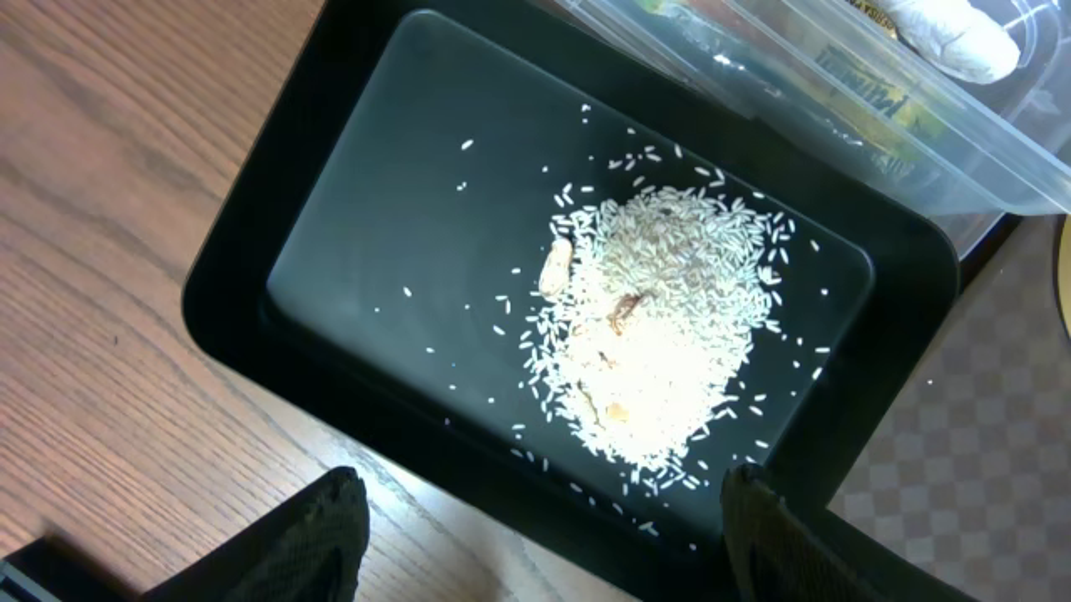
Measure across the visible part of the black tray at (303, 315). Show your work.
Actual span ~ 27.3 cm
Opposite edges: (269, 121), (859, 451)
Span in the image = sqrt((859 - 269)**2 + (451 - 121)**2) = 676 px
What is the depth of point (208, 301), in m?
0.229
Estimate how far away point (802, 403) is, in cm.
25.0
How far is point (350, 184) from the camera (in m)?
0.254
